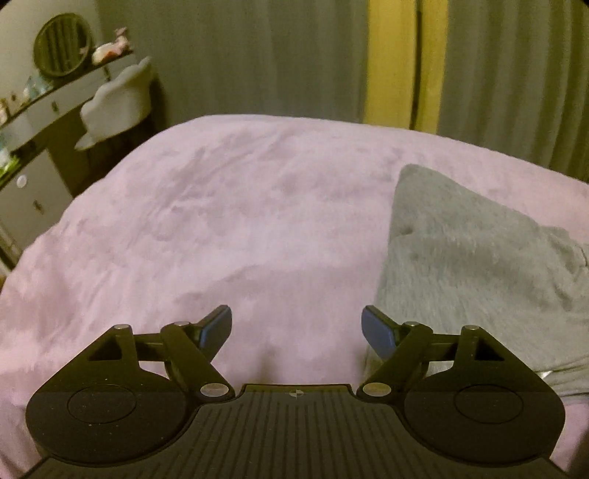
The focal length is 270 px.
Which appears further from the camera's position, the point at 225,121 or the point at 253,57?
the point at 253,57

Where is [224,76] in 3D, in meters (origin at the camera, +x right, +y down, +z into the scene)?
(-0.361, -0.862, 1.211)

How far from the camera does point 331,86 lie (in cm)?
110.8

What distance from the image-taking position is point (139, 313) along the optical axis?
0.277m

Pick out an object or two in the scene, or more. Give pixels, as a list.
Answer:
- pink bedspread (221,221)
- grey sweatpants (471,265)

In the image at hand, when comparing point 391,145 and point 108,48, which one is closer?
point 391,145

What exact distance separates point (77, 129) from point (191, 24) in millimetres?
844

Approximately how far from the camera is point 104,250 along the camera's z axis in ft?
1.137

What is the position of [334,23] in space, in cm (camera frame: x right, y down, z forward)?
(17.2, -91.7, 87.4)

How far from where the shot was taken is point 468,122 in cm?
100.3

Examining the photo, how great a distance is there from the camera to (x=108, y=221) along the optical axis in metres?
0.396

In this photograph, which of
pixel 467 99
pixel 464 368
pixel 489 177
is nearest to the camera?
pixel 464 368

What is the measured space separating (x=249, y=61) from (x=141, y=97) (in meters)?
0.603

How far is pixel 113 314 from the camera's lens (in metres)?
0.269

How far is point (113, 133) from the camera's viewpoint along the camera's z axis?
1.129 m

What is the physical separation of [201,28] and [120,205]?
1182 mm

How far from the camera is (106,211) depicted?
16.31 inches

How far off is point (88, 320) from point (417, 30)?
1362mm
